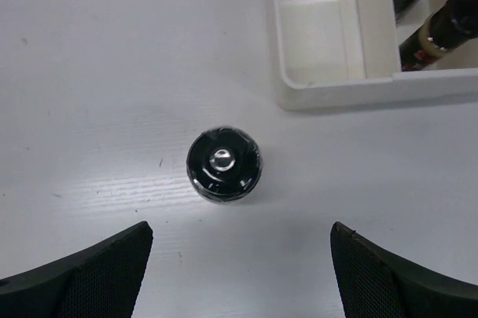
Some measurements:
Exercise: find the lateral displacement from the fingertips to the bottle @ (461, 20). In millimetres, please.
Right by 173 mm

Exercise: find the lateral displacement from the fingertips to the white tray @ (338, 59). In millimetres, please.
Right by 103 mm

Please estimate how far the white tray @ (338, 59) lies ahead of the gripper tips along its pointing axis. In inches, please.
~10.2 in

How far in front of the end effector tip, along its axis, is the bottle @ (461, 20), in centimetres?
~18.1 cm

